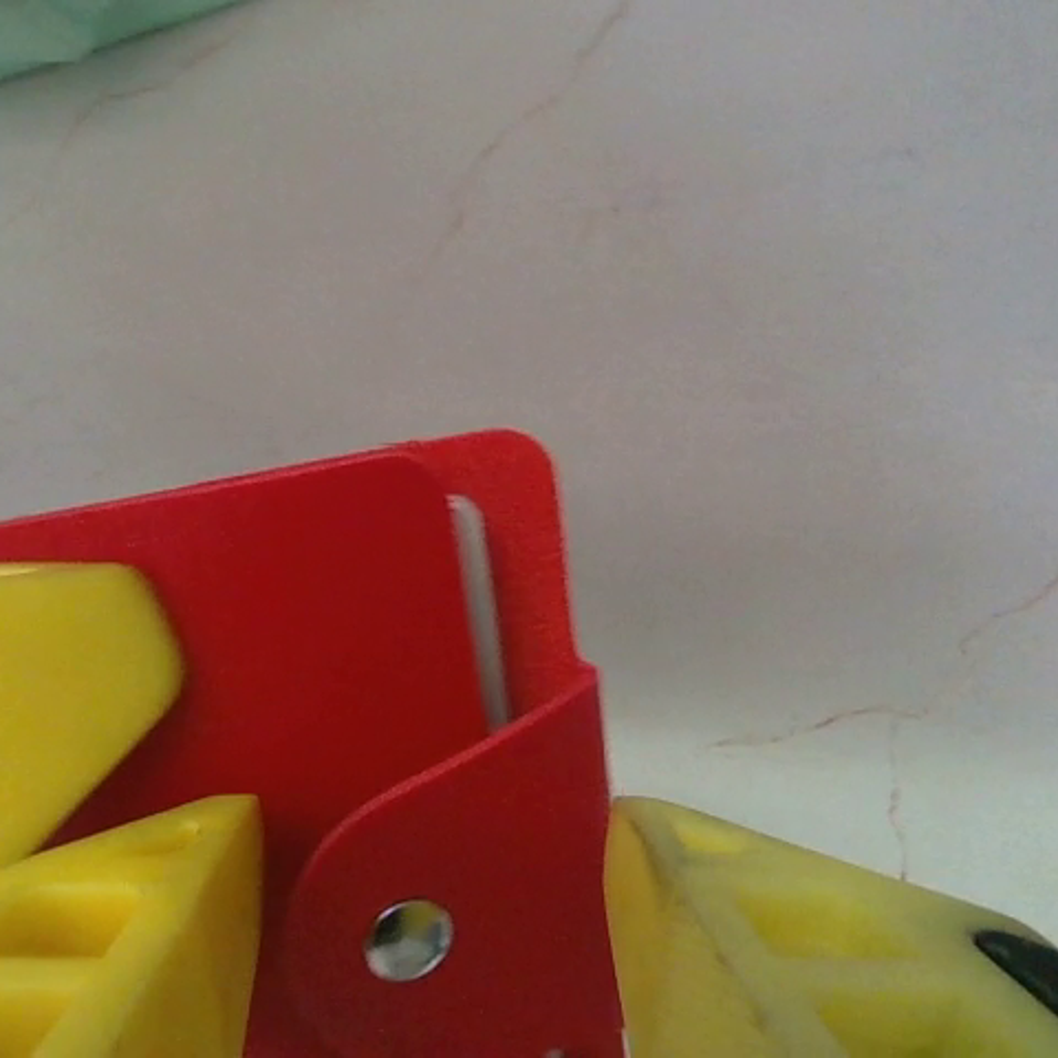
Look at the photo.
How wide does the hand have to open to take the pale snap?
1.0 cm
How much distance separates the camera from the card holder?
[1] 15.9 cm [2] 9.1 cm
[2] 9.1 cm
How far into the scene is the pale snap, counting from the camera?
[1] 14.2 cm [2] 9.3 cm
[2] 9.3 cm
